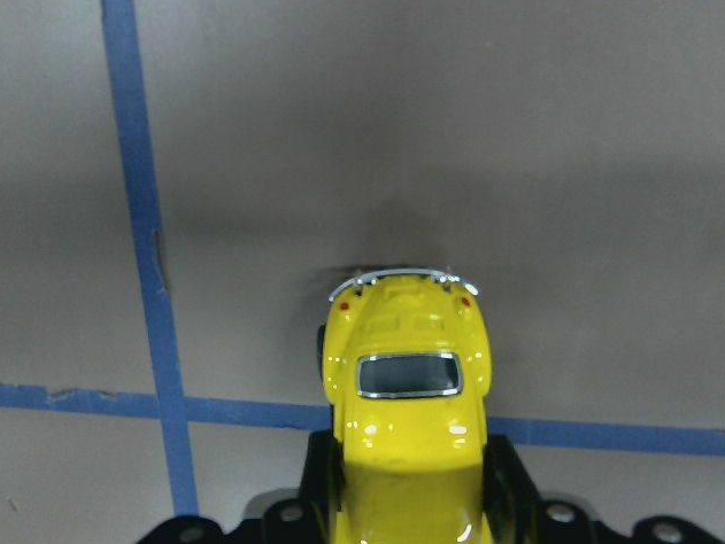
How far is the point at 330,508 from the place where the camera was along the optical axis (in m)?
0.12

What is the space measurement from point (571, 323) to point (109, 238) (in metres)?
0.15

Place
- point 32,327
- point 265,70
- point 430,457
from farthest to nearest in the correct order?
point 32,327
point 265,70
point 430,457

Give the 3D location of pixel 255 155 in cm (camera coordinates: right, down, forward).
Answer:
(-3.2, -3.5, 16.0)

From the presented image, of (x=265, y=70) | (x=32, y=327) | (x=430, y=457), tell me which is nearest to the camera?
(x=430, y=457)

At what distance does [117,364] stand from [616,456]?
0.18 m

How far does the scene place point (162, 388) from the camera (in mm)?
191

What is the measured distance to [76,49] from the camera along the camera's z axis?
0.16 meters

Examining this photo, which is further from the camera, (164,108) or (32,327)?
(32,327)

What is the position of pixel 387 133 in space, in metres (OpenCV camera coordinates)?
(0.007, -0.040, 0.153)

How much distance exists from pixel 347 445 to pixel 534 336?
2.82 inches

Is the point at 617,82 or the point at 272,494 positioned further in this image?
the point at 272,494

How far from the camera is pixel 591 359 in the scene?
0.17 meters

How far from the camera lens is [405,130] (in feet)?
0.50

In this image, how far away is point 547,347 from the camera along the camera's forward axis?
6.62 inches

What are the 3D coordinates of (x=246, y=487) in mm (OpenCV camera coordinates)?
(-44, 82, 201)

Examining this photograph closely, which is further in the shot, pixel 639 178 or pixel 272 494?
pixel 272 494

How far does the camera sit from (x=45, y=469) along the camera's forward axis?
211 millimetres

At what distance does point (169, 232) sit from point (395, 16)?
95mm

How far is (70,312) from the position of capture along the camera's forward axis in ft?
0.61

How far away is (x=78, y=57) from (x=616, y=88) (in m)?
0.15

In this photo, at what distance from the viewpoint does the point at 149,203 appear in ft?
0.55

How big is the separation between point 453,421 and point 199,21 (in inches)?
5.07
